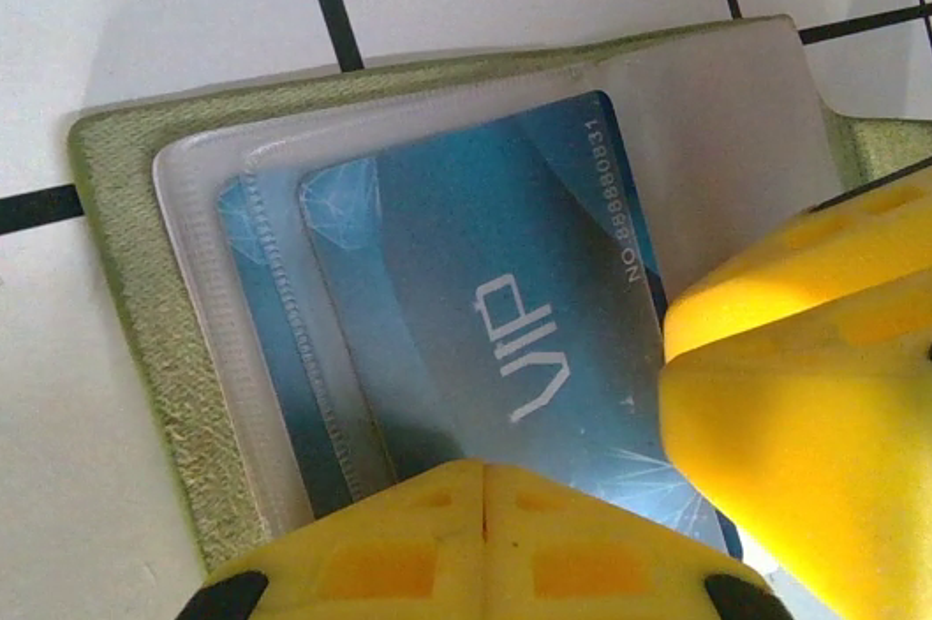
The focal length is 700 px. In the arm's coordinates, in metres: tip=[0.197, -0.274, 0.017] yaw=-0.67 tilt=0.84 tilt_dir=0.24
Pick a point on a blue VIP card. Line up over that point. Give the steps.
Blue VIP card: at (487, 279)
Where the gripper would land: (436, 489)
Gap right in the image ~ 0.001 m
Gap up in the image ~ 0.030 m
Image right, in the arm's axes = (cos(yaw), sin(yaw)) = (cos(-0.67), sin(-0.67)) = (0.784, -0.621)
Image up, in the arm's axes = (-sin(yaw), cos(yaw)) = (0.621, 0.784)
Move = gap right * image right + gap up * image up = 0.001 * (0.784, -0.621) + 0.030 * (0.621, 0.784) = (0.019, 0.023) m
New position = tip + move = (0.197, -0.274) + (0.019, 0.023) = (0.216, -0.251) m
Distance to move = sqrt(0.019**2 + 0.023**2) = 0.030 m
Lined up before the move (within 0.02 m)? 0.030 >= 0.02, so no
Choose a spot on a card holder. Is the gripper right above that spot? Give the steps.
Card holder: at (125, 199)
Where the gripper would land: (436, 489)
Gap right in the image ~ -0.045 m
Gap up in the image ~ 0.037 m
Image right, in the arm's axes = (cos(yaw), sin(yaw)) = (cos(-0.67), sin(-0.67)) = (0.784, -0.621)
Image up, in the arm's axes = (-sin(yaw), cos(yaw)) = (0.621, 0.784)
Move = gap right * image right + gap up * image up = -0.045 * (0.784, -0.621) + 0.037 * (0.621, 0.784) = (-0.012, 0.057) m
New position = tip + move = (0.197, -0.274) + (-0.012, 0.057) = (0.185, -0.217) m
Distance to move = sqrt((-0.012)**2 + 0.057**2) = 0.058 m
Lined up (within 0.02 m)? 0.058 >= 0.02, so no
